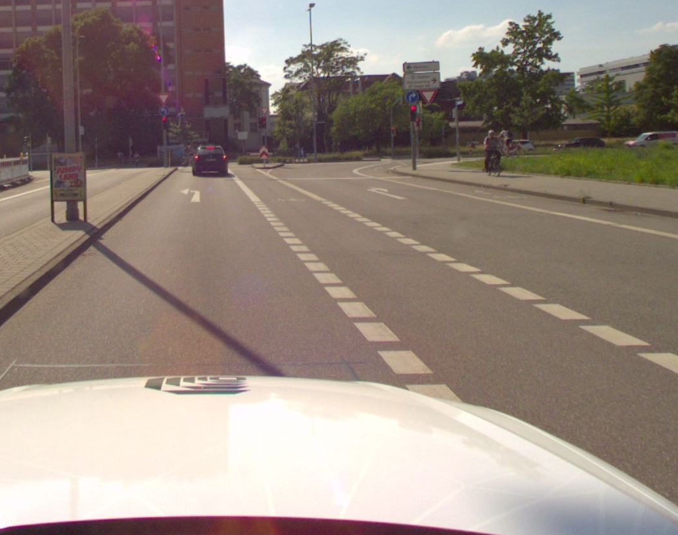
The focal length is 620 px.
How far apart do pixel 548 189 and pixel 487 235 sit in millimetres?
8801

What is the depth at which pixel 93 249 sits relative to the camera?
8.56 m

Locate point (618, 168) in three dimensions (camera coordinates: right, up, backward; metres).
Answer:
(8.59, 3.30, -22.21)

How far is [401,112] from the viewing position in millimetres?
65987

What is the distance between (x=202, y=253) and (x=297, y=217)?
465 centimetres

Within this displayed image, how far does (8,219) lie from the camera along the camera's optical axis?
12.0m

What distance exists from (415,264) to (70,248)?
4545 millimetres

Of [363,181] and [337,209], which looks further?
[363,181]

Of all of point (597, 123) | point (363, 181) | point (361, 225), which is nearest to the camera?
point (361, 225)

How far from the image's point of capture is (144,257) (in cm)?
827

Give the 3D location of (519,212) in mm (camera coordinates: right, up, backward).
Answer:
(3619, 1223, -14366)

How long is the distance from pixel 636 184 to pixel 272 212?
11260 millimetres

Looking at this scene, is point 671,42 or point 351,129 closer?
point 351,129

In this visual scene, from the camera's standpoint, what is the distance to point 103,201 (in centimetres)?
1452

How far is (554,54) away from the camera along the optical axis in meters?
72.3

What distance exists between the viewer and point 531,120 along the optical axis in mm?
64810

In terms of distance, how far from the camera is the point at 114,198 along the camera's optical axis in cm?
1524

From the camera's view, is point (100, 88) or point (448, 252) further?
point (100, 88)

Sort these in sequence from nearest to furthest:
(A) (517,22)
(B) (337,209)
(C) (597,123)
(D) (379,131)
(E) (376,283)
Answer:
(E) (376,283), (B) (337,209), (A) (517,22), (D) (379,131), (C) (597,123)

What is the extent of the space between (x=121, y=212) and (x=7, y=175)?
14.4 m

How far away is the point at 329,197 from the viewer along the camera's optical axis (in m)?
17.7

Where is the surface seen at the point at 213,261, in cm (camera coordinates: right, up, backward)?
(-164, 5, -804)

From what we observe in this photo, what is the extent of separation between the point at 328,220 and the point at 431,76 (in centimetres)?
2032
